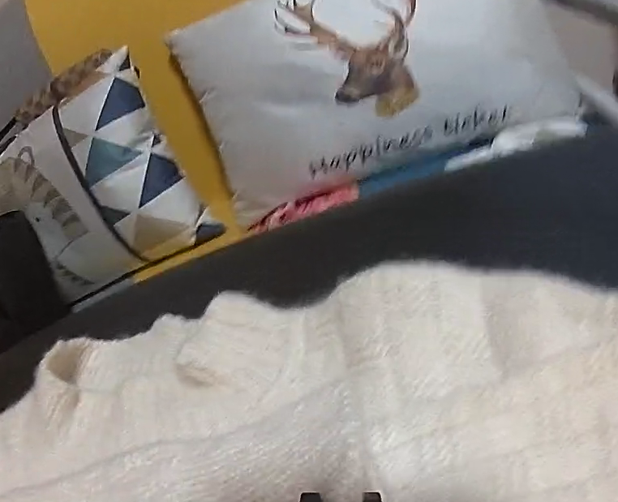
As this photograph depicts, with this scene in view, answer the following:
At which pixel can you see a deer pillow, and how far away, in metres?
(372, 65), 0.600 metres

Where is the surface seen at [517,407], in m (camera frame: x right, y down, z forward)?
(0.065, 0.046, 0.140)

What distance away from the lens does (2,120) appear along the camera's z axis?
773 mm

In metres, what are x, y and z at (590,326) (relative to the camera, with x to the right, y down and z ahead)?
(0.098, 0.022, 0.153)

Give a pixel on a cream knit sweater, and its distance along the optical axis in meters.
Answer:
(551,440), 0.127 meters

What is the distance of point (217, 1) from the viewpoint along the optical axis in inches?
27.16

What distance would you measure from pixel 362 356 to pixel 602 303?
0.093 meters

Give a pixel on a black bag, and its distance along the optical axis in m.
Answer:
(0, 278), 0.633 m

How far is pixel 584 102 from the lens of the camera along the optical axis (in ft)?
2.088

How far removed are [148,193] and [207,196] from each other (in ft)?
0.335

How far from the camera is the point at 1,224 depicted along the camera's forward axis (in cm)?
65.1

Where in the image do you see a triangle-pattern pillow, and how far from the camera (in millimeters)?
[106,163], 678 millimeters

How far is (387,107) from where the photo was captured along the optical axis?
2.018 ft

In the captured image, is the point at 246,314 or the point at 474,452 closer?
the point at 474,452

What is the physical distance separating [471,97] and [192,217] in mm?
426

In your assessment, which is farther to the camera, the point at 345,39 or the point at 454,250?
the point at 345,39

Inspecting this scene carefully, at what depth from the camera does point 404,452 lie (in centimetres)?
14.5

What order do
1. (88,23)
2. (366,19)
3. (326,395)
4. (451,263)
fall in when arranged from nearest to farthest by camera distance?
(326,395) → (451,263) → (366,19) → (88,23)

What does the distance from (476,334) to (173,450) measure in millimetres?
127

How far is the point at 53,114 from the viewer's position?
2.194ft

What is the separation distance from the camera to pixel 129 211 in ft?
2.310
